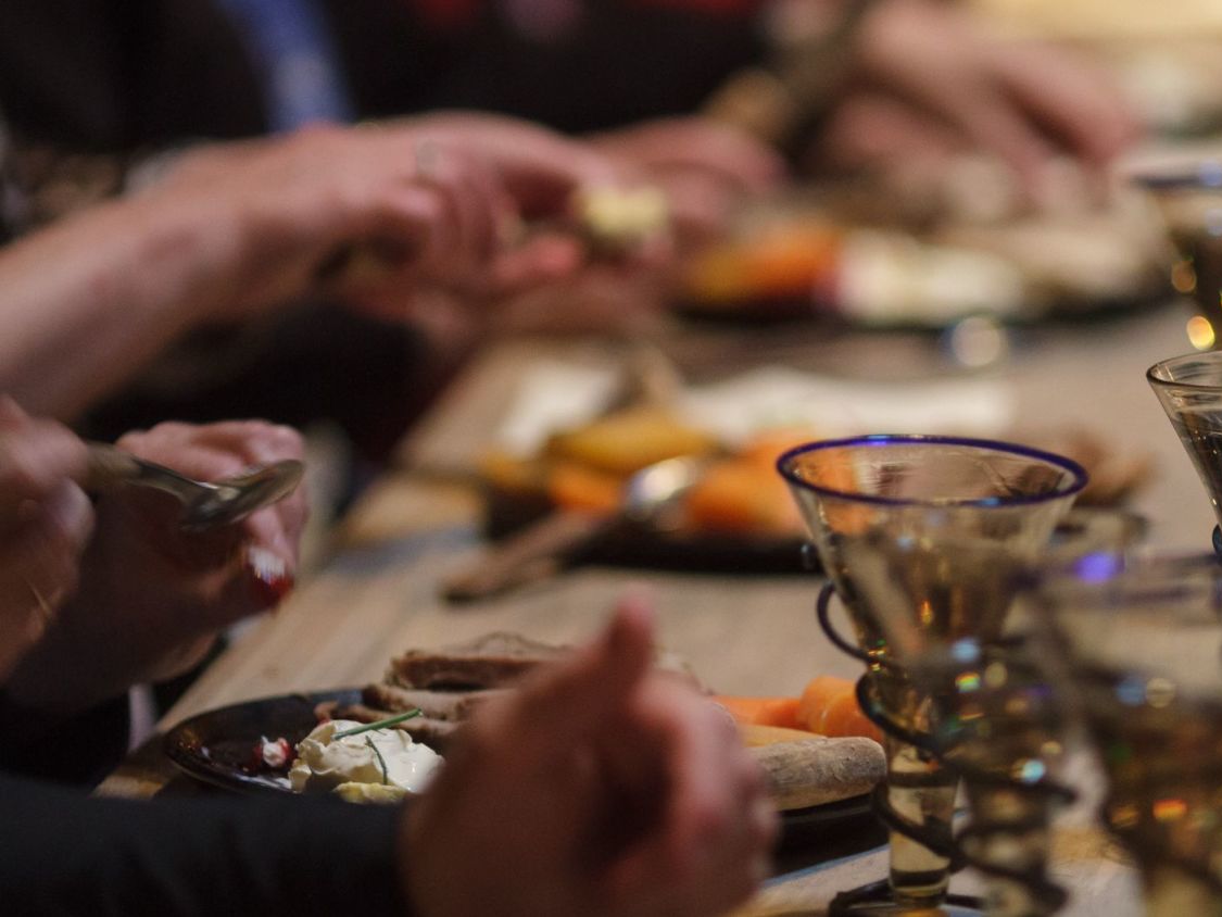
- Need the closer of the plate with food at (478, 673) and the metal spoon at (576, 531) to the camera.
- The plate with food is nearer the lens.
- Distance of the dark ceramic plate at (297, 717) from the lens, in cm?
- 86.0 cm, roughly.
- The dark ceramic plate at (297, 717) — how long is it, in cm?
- I make the dark ceramic plate at (297, 717) about 22.1 cm.
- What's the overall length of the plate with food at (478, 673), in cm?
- Approximately 21.7 cm.
